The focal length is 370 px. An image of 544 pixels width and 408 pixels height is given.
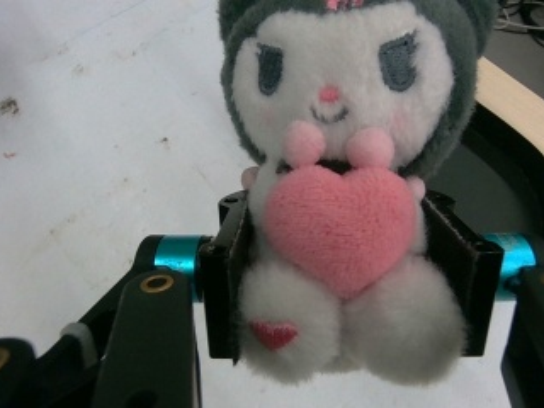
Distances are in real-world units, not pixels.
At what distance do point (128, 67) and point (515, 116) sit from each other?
0.402m

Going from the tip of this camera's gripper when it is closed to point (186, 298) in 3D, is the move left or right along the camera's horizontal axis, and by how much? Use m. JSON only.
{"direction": "left", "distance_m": 0.031}

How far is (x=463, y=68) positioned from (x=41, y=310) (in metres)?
0.319

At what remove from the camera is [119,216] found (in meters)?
0.315

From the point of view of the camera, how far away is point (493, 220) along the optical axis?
0.975 ft

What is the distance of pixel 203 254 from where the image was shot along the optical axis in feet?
0.255

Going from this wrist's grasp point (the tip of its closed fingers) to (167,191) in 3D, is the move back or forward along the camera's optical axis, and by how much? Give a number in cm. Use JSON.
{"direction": "forward", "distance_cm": 21.2}

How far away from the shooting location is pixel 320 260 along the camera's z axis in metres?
0.075

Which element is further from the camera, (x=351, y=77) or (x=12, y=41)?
(x=12, y=41)

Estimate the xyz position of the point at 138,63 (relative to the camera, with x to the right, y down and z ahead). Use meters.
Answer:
(-0.136, -0.143, 0.384)

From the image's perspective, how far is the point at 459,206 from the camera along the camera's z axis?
0.303m

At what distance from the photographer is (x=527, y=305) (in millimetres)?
65

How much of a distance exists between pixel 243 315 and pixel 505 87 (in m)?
0.427

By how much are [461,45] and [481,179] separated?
0.278 meters

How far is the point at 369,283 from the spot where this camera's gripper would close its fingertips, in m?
0.036

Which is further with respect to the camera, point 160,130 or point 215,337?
point 160,130

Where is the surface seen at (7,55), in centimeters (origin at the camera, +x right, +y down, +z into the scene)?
(-27.1, -15.3, 39.2)

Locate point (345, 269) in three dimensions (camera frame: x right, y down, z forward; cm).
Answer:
(1.5, 1.3, 7.5)

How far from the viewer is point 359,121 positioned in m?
0.078

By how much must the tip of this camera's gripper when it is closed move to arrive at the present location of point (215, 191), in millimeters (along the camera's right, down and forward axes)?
(-64, -19, 210)

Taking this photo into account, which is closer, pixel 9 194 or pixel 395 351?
pixel 395 351

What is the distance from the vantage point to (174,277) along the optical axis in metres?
0.072

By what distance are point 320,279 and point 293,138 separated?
1.21 inches

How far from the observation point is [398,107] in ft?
0.253

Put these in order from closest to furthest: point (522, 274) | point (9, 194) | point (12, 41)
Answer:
point (522, 274), point (9, 194), point (12, 41)

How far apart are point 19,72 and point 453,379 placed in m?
0.479

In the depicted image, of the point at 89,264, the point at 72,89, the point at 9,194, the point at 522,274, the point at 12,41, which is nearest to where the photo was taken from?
the point at 522,274
